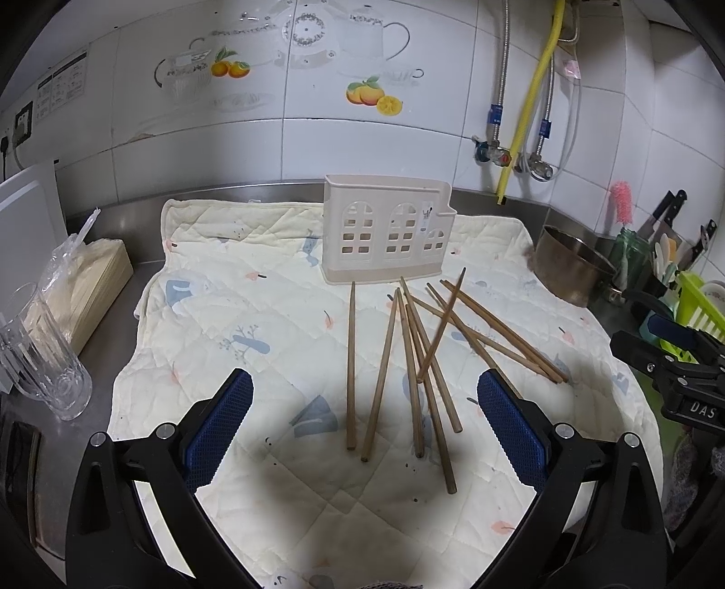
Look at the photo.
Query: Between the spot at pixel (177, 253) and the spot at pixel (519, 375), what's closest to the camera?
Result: The spot at pixel (519, 375)
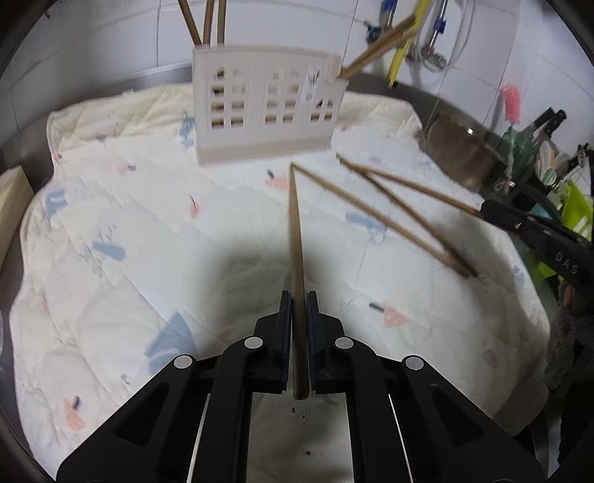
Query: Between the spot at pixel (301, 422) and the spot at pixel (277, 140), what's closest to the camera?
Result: The spot at pixel (301, 422)
